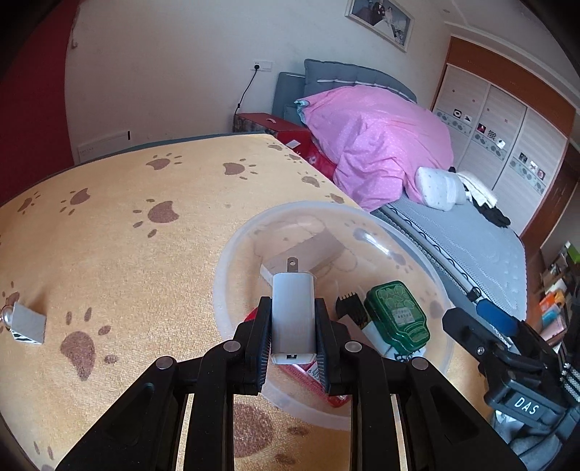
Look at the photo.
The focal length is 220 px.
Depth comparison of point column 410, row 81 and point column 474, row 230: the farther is point column 410, row 81.
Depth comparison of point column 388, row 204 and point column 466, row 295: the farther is point column 388, row 204.
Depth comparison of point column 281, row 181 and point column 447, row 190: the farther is point column 447, row 190.
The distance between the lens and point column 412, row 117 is 1.151 m.
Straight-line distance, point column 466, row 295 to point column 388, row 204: 0.623 m.
